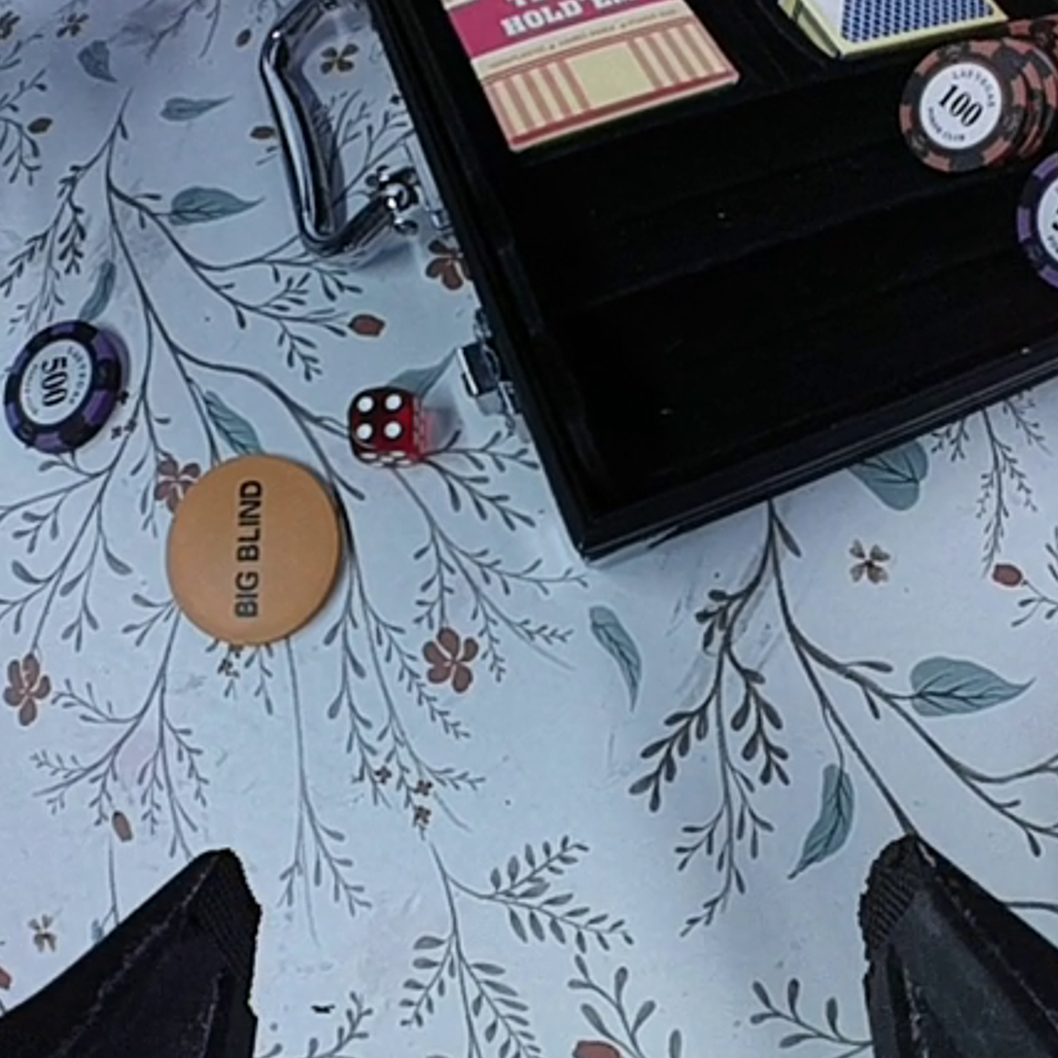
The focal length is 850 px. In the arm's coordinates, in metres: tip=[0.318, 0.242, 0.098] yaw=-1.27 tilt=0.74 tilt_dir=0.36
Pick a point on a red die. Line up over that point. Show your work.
Red die: pixel (387, 422)
Spot straight below the gripper: (583, 814)
Gap right in the picture ≈ -0.042 m
Gap up in the picture ≈ 0.091 m
Picture right, in the arm's axes = (cos(yaw), sin(yaw)) = (cos(-1.27), sin(-1.27)) = (0.296, -0.955)
Picture up, in the arm's axes = (-sin(yaw), cos(yaw)) = (0.955, 0.296)
Move = gap right × picture right + gap up × picture up = -0.042 × (0.296, -0.955) + 0.091 × (0.955, 0.296) = (0.074, 0.067) m
New position = tip + move = (0.318, 0.242) + (0.074, 0.067) = (0.392, 0.309) m
Length of the move = √(0.074² + 0.067²) = 0.100 m
Lined up to begin with (within 0.02 m)? 0.100 ≥ 0.02, so no
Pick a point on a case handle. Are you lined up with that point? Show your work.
Case handle: pixel (333, 236)
Spot straight below the gripper: (583, 814)
Gap right in the picture ≈ -0.061 m
Gap up in the picture ≈ 0.142 m
Picture right, in the arm's axes = (cos(yaw), sin(yaw)) = (cos(-1.27), sin(-1.27)) = (0.296, -0.955)
Picture up, in the arm's axes = (-sin(yaw), cos(yaw)) = (0.955, 0.296)
Move = gap right × picture right + gap up × picture up = -0.061 × (0.296, -0.955) + 0.142 × (0.955, 0.296) = (0.118, 0.100) m
New position = tip + move = (0.318, 0.242) + (0.118, 0.100) = (0.436, 0.342) m
Length of the move = √(0.118² + 0.100²) = 0.155 m
Lined up (within 0.02 m)? 0.155 ≥ 0.02, so no
